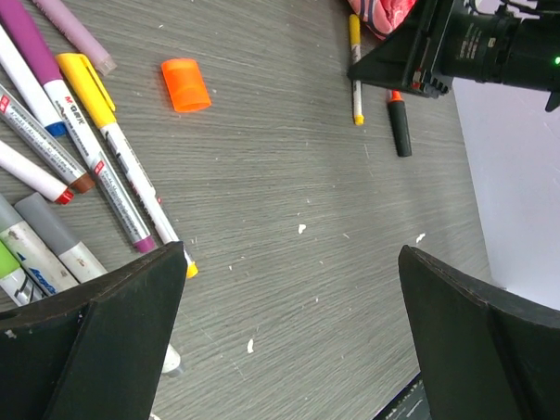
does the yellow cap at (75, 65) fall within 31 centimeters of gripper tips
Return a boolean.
True
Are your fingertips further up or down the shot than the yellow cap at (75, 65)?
Down
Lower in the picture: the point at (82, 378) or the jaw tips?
The point at (82, 378)
